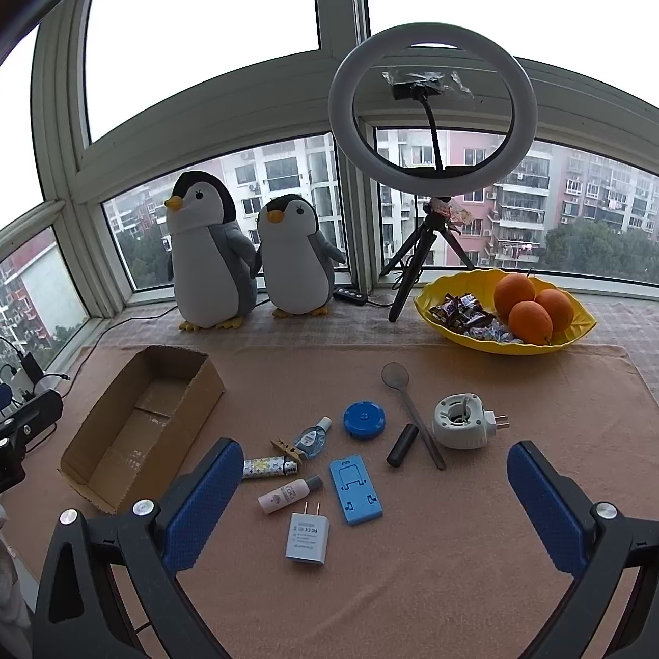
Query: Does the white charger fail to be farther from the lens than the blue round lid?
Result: yes
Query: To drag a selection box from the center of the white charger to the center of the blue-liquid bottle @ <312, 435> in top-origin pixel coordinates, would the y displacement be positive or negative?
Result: negative
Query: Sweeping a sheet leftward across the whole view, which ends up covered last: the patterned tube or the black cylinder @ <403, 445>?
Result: the patterned tube
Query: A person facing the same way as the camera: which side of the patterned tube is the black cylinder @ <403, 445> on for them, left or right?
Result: right
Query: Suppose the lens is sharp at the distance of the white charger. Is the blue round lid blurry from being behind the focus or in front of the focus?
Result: behind the focus
